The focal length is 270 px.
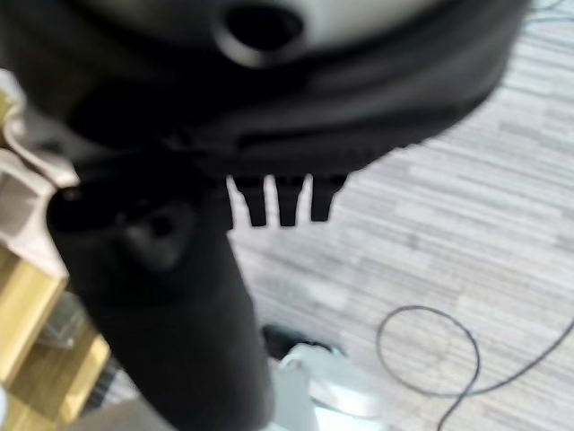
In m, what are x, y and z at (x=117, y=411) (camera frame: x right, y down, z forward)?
(-0.076, 0.084, 0.120)

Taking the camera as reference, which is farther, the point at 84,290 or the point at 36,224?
the point at 36,224

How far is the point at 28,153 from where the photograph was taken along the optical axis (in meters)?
0.355

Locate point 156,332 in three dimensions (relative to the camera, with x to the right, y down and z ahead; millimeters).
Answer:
(-38, 32, 79)

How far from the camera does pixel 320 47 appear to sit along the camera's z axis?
0.153ft

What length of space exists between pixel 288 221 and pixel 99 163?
0.082 metres

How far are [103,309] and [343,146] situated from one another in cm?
7.6

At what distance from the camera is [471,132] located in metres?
0.631

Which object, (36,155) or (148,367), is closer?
(148,367)

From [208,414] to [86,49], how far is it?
115 millimetres

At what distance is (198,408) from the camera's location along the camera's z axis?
9.7cm

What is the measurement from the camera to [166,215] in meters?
0.070

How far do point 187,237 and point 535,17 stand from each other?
1056mm

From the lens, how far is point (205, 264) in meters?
0.081

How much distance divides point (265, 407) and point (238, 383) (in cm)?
3.4

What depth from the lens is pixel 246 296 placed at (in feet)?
0.332

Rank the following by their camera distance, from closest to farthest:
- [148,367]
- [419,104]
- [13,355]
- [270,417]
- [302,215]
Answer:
[419,104] < [148,367] < [270,417] < [13,355] < [302,215]

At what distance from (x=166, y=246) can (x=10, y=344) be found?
447mm

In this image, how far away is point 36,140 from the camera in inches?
2.37

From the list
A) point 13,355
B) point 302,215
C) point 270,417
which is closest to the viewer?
point 270,417

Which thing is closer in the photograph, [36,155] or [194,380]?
[194,380]

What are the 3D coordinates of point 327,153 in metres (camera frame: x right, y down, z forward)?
(0.010, -0.017, 0.064)

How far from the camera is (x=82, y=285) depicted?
70mm
